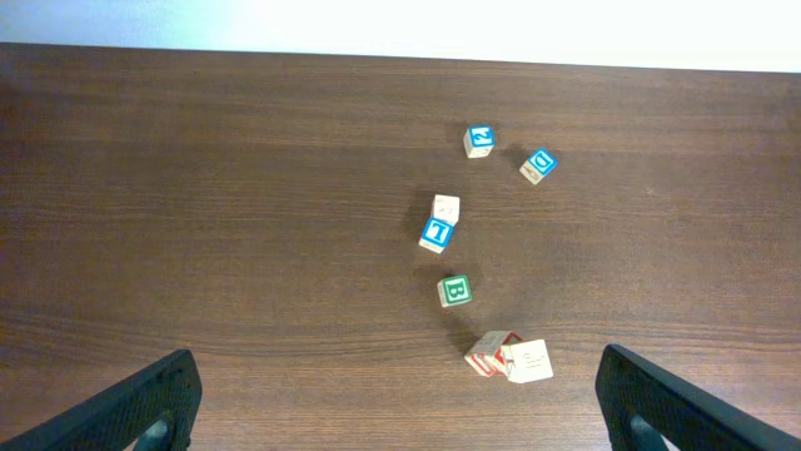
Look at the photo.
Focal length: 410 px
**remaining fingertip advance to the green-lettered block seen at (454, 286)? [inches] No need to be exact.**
In the pointing direction, the distance still to close between the jaws and the green-lettered block seen at (454, 286) is 13 in.

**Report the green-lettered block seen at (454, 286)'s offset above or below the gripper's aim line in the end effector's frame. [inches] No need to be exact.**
The gripper's vertical error to the green-lettered block seen at (454, 286), expressed in its own frame, is 8 in down.

